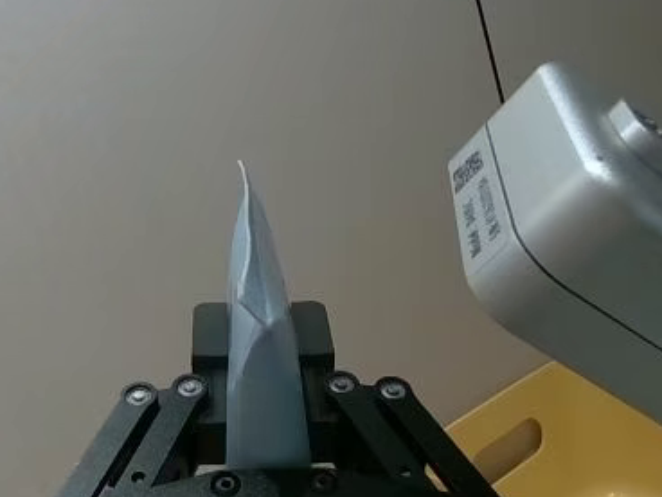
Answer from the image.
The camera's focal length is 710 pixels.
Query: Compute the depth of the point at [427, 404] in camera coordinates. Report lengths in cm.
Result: 54.2 cm.
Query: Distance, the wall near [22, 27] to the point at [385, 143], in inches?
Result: 10.2 in.
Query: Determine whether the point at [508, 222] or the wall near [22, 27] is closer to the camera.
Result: The point at [508, 222].
